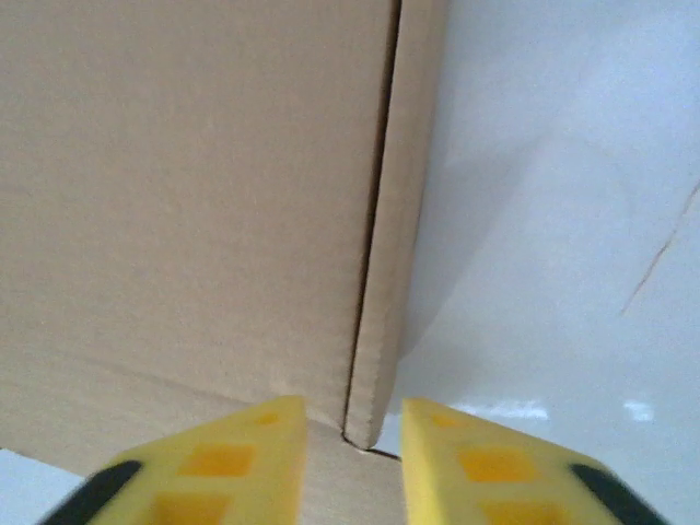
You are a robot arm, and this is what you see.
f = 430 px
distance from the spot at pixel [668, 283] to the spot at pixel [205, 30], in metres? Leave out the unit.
0.169
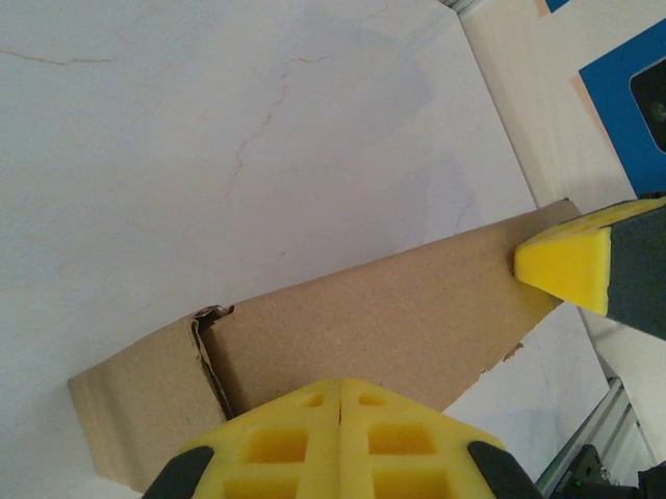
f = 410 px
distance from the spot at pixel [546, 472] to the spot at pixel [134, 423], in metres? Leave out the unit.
0.463
